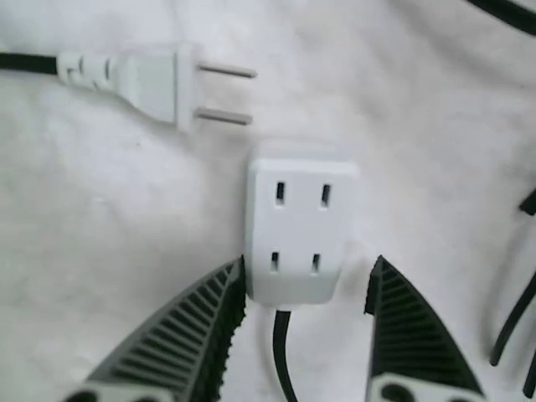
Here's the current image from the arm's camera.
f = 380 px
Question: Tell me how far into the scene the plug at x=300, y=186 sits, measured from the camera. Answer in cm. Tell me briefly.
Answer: The depth of the plug at x=300, y=186 is 9.9 centimetres.

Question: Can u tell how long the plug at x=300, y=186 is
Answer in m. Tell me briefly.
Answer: The physical length of the plug at x=300, y=186 comes to roughly 0.051 metres.

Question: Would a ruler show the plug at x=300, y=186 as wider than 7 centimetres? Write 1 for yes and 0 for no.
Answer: 0

